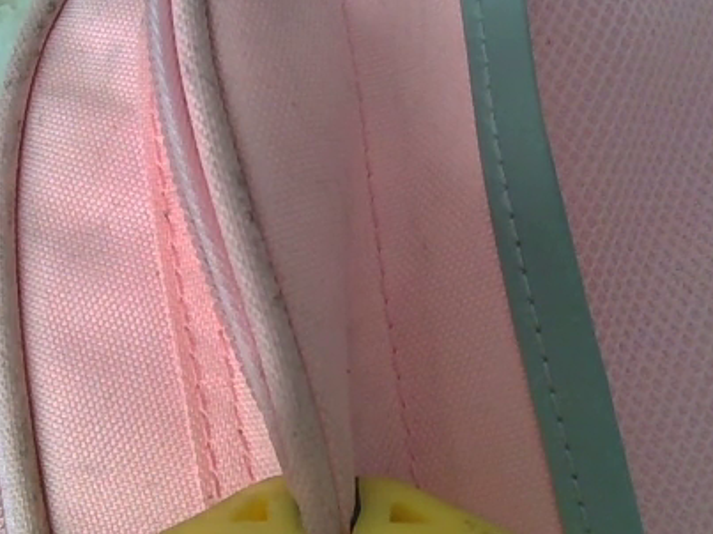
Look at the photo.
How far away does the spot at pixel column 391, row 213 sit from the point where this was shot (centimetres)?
Somewhere near 10.4 cm.
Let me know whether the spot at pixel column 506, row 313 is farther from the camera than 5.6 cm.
yes
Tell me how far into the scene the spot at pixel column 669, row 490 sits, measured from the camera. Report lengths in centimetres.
Depth: 10.4 cm.
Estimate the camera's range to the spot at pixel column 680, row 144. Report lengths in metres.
Maybe 0.106 m.
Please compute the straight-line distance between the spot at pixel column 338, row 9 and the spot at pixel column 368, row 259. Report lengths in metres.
approx 0.037 m
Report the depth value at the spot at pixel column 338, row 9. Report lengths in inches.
Close to 4.0 in.
